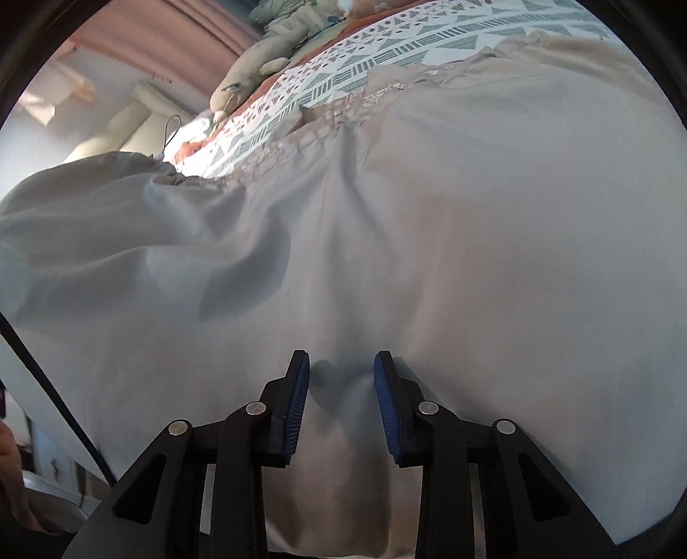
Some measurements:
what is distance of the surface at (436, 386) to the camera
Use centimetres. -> 10.6 centimetres
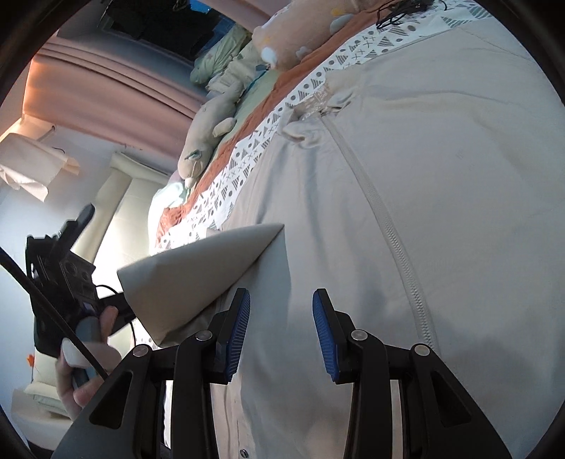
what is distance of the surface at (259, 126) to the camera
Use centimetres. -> 57.8 centimetres
